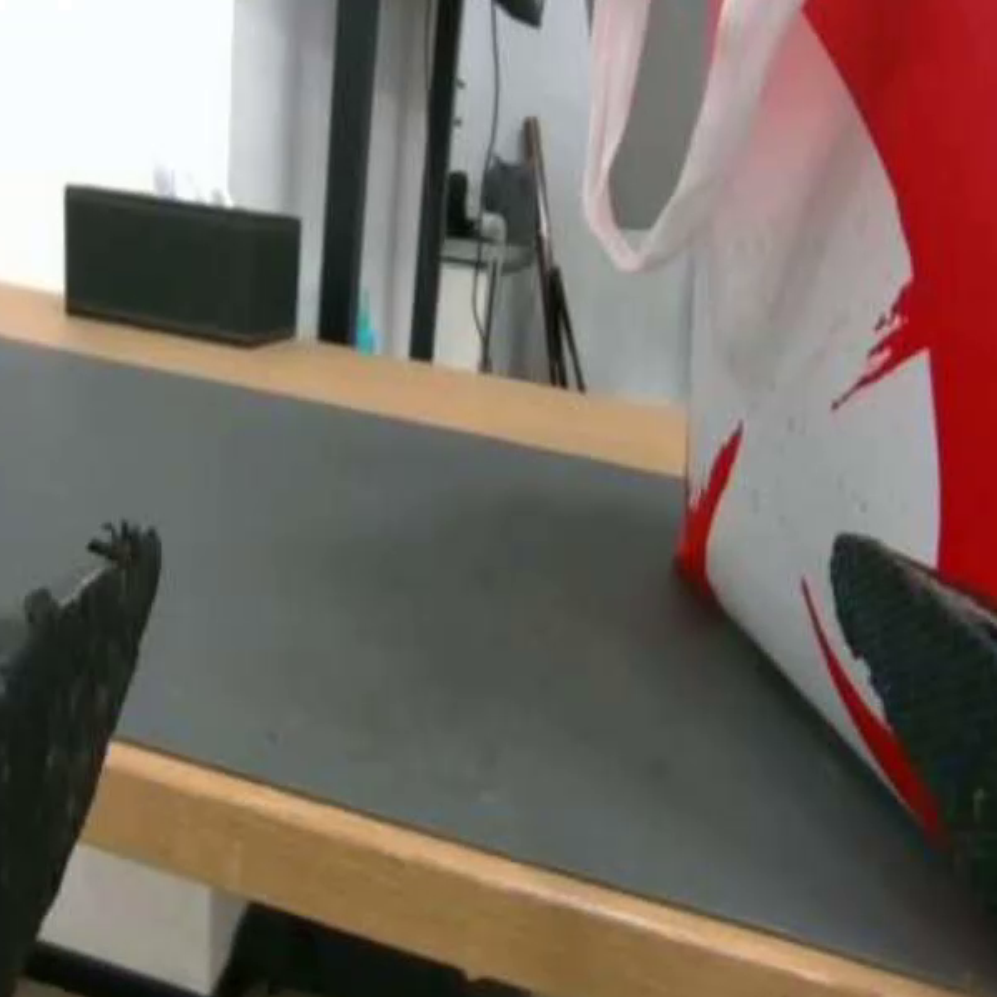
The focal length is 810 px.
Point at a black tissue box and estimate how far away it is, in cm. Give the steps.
Pixel: (200, 270)
Edges: (65, 249), (297, 286)
Size in the image = √((297 − 65)² + (286 − 249)²) = 235 px
True size ≈ 22.8 cm
Depth = focal length × true size ÷ size in the image = 810 × 22.8 ÷ 235 = 78.6 cm
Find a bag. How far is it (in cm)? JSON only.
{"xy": [949, 203], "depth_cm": 19.0}
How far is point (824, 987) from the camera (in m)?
0.208
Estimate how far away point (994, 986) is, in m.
0.208
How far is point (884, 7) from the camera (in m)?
0.197
